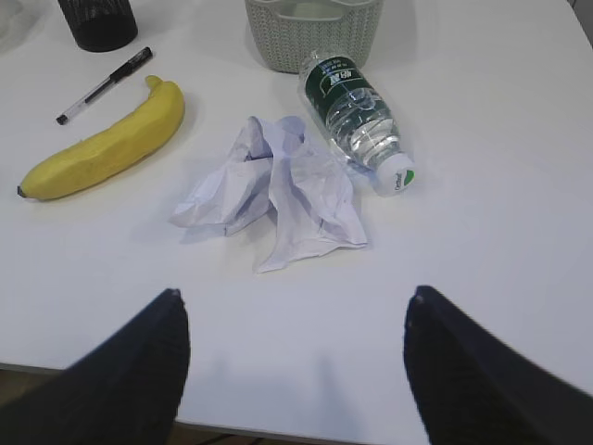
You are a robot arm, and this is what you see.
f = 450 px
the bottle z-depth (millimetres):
415
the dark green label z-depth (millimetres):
438
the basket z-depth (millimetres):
475
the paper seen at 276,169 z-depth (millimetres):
358
